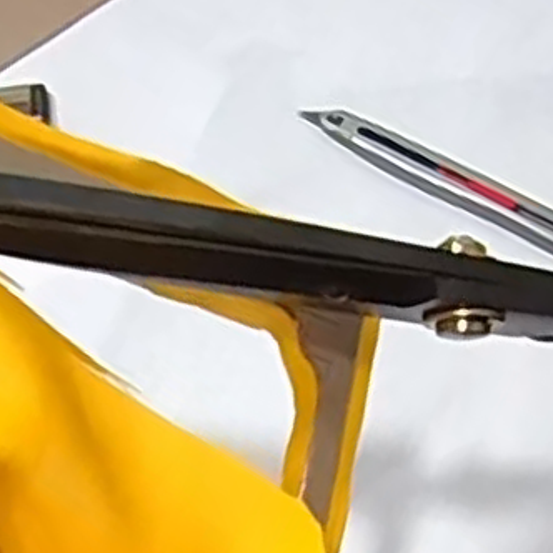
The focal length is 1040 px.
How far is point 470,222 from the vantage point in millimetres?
427

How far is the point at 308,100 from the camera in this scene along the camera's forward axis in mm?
450

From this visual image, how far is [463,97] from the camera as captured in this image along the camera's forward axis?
0.453 meters

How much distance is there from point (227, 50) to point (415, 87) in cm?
8.6

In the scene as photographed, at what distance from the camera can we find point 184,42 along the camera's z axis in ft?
1.528

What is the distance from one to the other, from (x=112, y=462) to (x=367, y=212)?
287mm

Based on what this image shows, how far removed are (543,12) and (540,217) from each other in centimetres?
11.4

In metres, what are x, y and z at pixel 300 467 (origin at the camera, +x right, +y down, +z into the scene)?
(0.005, 0.038, 0.214)

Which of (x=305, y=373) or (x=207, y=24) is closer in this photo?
(x=305, y=373)

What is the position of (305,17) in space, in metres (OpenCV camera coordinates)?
(0.013, -0.118, 0.469)

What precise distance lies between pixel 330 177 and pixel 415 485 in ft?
0.441

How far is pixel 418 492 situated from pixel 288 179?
0.142 metres

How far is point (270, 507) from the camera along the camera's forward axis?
0.551ft

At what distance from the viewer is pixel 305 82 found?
0.452 meters

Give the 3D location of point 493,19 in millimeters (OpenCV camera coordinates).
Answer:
(100, -118, 474)

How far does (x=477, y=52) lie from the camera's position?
0.464 metres

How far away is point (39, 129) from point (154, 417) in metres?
0.051

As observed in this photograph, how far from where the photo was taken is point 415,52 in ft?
1.513

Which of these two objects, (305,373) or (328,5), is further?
(328,5)

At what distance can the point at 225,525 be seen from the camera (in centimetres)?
16.5
